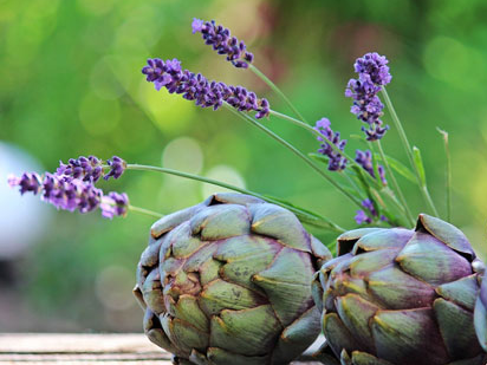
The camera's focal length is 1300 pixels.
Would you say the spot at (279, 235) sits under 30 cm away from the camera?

no

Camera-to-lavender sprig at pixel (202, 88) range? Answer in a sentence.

Its depth is about 64.6 cm.

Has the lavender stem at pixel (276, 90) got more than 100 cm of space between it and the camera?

no

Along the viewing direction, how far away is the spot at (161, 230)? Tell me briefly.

Estimated at 65.7 cm.

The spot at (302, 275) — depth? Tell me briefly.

Somewhere near 63.6 cm.

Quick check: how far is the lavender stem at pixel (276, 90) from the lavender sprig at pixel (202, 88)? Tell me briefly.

Roughly 7.4 cm.

